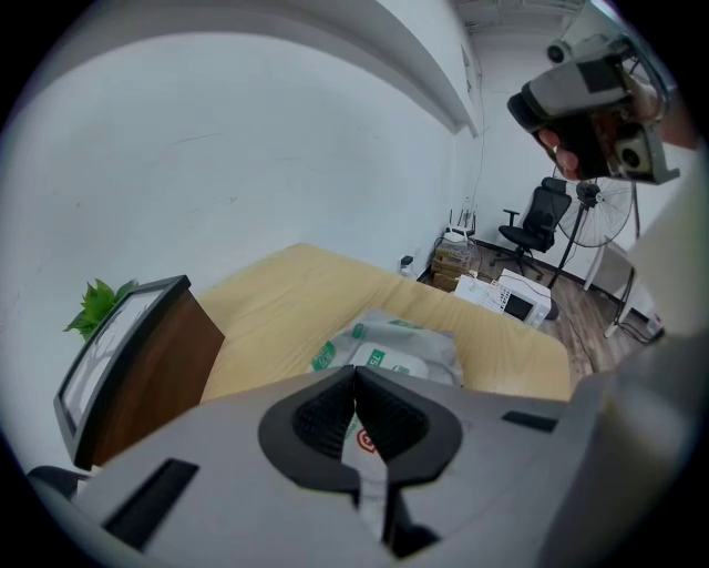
In this image, the depth of point x=359, y=137 is roughly 47.2 cm.
As the crow flies, point x=253, y=232 to the pack seen at x=404, y=346 is 40.4 cm.
Point x=427, y=301 and point x=464, y=180 sit about 248.0 cm from each other.
From the camera's viewpoint, the farther of the pack seen at x=404, y=346 and point x=328, y=293 is point x=328, y=293.
Along the depth axis, point x=464, y=180 lies beyond point x=247, y=321 by 154.1 cm.
Point x=459, y=205 and point x=328, y=293 sit about 232.0 cm from each other.
